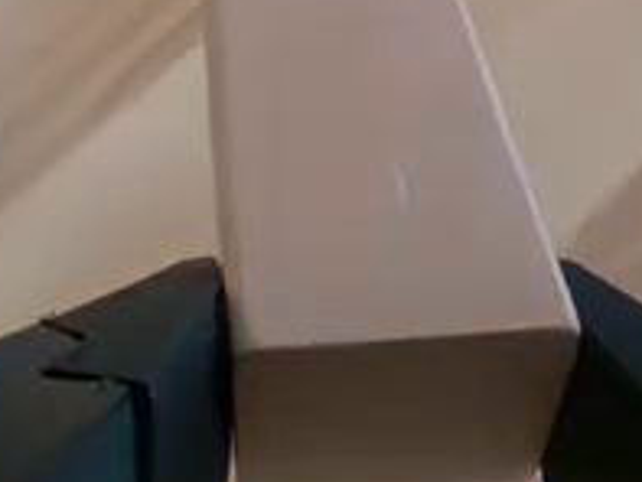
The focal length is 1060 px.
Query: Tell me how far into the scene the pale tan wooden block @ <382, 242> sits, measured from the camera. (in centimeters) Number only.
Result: 9.6
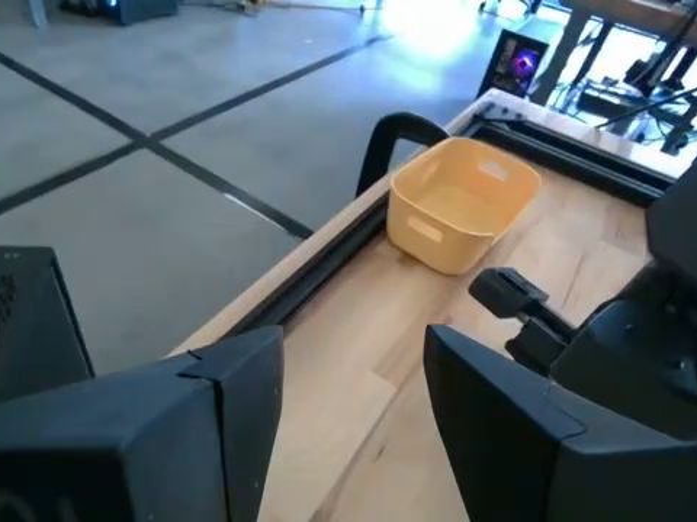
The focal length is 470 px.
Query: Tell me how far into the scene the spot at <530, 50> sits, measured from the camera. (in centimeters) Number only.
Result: 239.1
